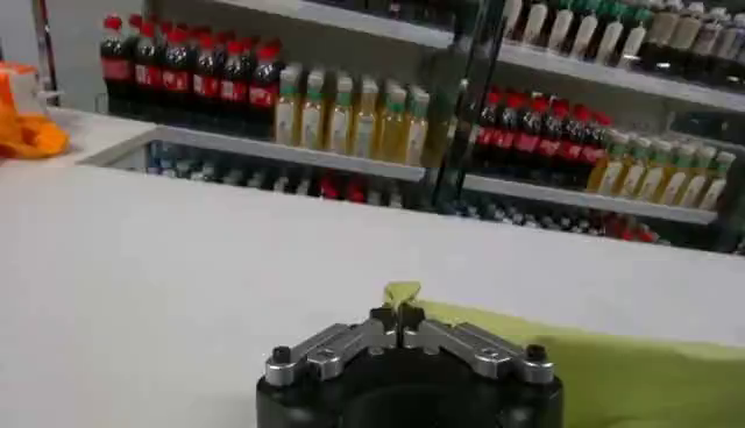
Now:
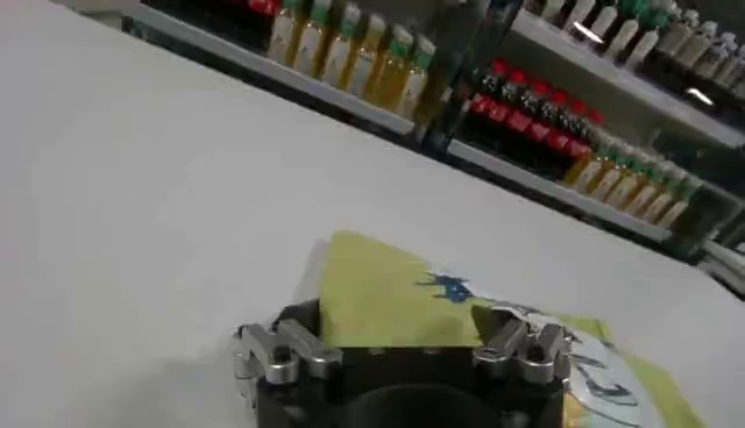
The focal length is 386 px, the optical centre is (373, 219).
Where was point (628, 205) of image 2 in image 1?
[661, 196]
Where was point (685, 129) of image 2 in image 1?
[701, 105]
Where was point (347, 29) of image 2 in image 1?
[343, 100]
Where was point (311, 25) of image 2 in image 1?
[309, 104]
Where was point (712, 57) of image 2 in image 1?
[708, 34]
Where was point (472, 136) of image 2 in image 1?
[484, 167]
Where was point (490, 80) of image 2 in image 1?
[488, 112]
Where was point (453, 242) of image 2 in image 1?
[485, 311]
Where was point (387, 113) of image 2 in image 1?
[396, 165]
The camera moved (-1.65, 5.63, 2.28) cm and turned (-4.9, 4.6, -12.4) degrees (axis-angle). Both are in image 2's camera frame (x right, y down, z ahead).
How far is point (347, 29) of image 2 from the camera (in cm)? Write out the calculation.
Same point in image 1: (343, 100)
Lens distortion: small
With the camera's turn undone = (343, 100) rotated by (4.9, -4.6, 12.4) degrees = (341, 55)
Parallax in y = 55 - 29 = 26 px
Pixels from centre = 55 - 219 = -164 px
Depth = (focal length * move down - pixels from centre * move ahead) / parallax = (386 * 5.63 - (-164) * 2.28) / 26 = (2173.18 - (-373.92)) / 26 = 2547.1 / 26 = 98.0 cm
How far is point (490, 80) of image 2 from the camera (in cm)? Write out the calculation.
Same point in image 1: (488, 112)
Lens distortion: small
With the camera's turn undone = (488, 112) rotated by (4.9, -4.6, 12.4) degrees = (481, 103)
Parallax in y = 103 - 80 = 23 px
Pixels from centre = 103 - 219 = -116 px
Depth = (focal length * move down - pixels from centre * move ahead) / parallax = (386 * 5.63 - (-116) * 2.28) / 23 = (2173.18 - (-264.48)) / 23 = 2437.66 / 23 = 106.0 cm
